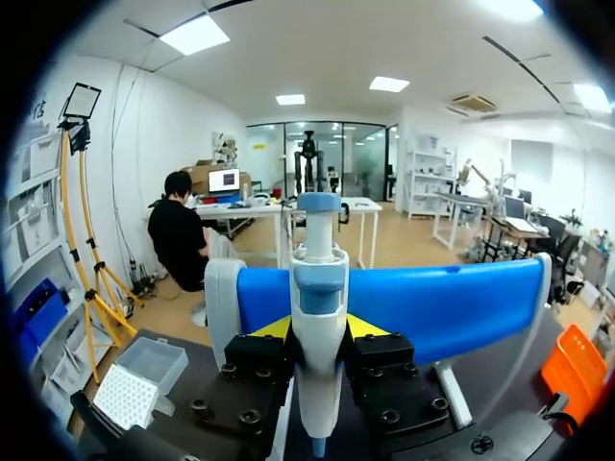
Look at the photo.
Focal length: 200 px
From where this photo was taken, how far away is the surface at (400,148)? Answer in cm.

411.8cm.

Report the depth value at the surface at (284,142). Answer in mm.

5126mm.

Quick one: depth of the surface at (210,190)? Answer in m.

1.807m.

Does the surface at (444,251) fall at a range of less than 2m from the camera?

No.

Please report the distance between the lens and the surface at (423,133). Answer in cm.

363.7cm.

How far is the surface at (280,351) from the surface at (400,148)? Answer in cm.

497.7cm.

